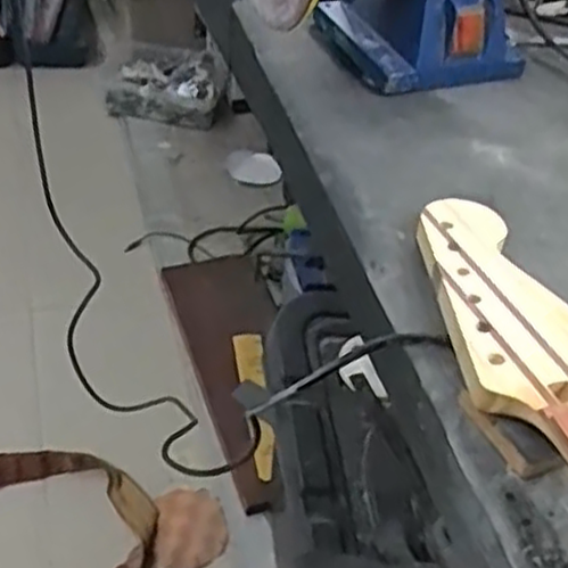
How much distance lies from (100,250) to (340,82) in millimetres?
1187

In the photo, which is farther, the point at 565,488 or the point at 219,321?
the point at 219,321

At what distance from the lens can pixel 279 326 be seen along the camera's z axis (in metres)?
0.961

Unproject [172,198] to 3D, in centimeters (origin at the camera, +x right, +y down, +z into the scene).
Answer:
(-25.4, -19.3, 190.0)

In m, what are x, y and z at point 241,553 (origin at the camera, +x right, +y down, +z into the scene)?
(-0.060, 0.380, 1.175)

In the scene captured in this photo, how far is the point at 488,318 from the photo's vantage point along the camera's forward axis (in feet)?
1.500

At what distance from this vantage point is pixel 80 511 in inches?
46.47

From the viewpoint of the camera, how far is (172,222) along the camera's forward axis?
168.1cm

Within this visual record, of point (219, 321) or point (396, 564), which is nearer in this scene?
point (396, 564)

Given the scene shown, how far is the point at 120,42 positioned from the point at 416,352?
1796mm

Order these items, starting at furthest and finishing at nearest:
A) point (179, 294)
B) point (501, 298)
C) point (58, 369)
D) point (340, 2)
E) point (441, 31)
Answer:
point (179, 294) → point (58, 369) → point (340, 2) → point (441, 31) → point (501, 298)

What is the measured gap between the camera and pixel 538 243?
1.812ft

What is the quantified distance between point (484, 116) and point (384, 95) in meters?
0.080

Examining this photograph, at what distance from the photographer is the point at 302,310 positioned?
96.1 centimetres

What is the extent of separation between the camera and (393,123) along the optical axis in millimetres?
635

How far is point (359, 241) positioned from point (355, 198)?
0.136 feet

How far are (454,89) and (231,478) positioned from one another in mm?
743

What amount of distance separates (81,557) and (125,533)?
0.221 feet

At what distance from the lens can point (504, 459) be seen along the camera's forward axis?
42.2 centimetres

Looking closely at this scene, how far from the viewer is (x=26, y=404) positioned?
4.186 ft

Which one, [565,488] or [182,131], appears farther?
[182,131]

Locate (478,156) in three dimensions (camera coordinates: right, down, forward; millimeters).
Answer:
(141, -93, 620)

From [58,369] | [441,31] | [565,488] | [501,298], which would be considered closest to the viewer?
[565,488]
